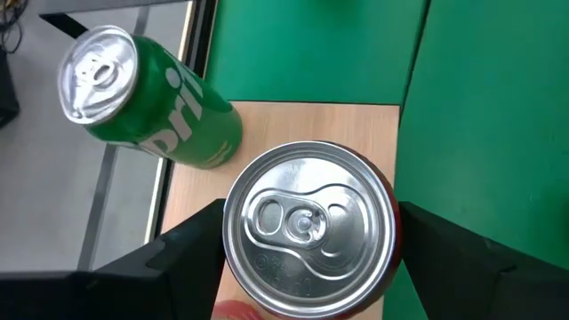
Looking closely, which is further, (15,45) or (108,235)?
(15,45)

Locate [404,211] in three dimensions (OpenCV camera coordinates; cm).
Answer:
(4.0, 1.6, 9.7)

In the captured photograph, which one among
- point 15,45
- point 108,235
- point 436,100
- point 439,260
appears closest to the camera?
point 439,260

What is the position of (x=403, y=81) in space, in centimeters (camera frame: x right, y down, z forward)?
(10.9, -7.6, 27.0)

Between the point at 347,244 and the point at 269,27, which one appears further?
the point at 269,27

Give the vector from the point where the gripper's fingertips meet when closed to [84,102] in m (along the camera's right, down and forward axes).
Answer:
(-0.111, -0.049, 0.033)

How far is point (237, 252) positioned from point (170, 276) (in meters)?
0.031

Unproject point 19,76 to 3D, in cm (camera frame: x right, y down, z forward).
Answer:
(-165.4, -53.5, 176.1)

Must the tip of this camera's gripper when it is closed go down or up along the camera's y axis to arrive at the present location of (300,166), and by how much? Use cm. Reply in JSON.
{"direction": "up", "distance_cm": 1.8}

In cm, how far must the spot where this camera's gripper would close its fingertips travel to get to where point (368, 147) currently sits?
12.9

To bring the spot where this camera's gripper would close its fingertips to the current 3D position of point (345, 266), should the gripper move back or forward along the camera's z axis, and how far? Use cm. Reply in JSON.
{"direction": "back", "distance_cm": 2.7}

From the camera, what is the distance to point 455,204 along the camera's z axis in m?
0.238

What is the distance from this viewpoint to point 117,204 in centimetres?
136.1

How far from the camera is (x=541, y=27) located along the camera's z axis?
24.5cm

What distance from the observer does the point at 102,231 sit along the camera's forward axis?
4.459 ft

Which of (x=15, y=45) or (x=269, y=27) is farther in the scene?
(x=15, y=45)

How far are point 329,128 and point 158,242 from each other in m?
0.184

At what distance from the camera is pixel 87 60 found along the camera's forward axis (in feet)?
0.487

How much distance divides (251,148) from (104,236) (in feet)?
4.686

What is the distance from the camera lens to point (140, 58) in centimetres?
14.6

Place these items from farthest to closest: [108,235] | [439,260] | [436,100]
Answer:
1. [108,235]
2. [436,100]
3. [439,260]

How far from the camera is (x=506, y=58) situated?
0.248 m

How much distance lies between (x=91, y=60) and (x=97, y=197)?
1528mm

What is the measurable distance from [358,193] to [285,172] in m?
0.024

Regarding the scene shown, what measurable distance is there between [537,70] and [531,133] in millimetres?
56

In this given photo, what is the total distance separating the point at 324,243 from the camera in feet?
0.280

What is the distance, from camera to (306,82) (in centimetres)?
29.8
